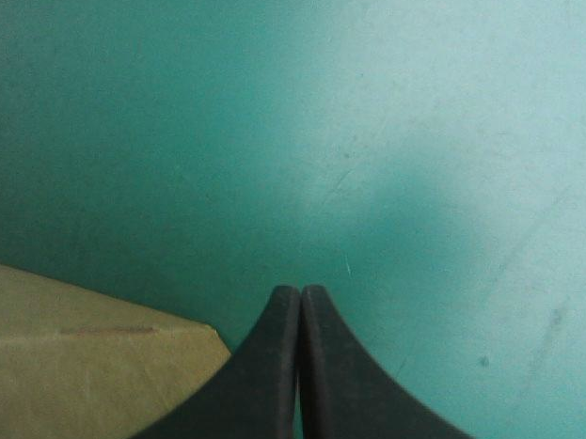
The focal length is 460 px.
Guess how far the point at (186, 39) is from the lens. about 24.2 cm
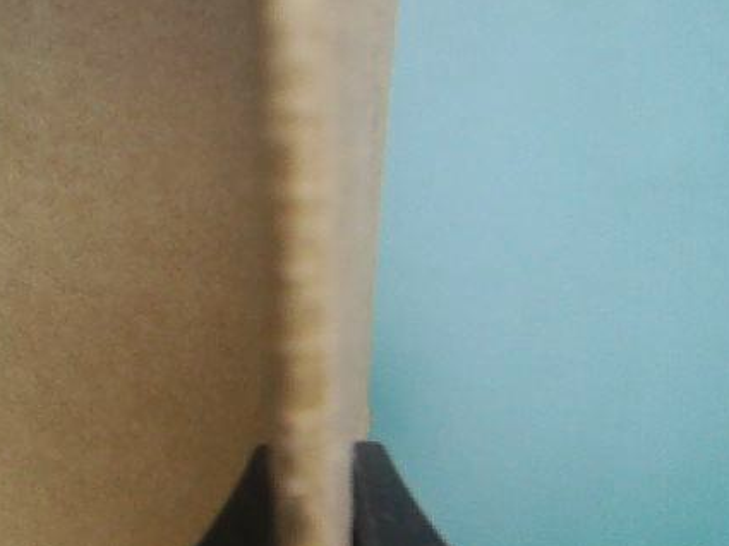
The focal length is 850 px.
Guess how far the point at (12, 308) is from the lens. about 18.1 cm
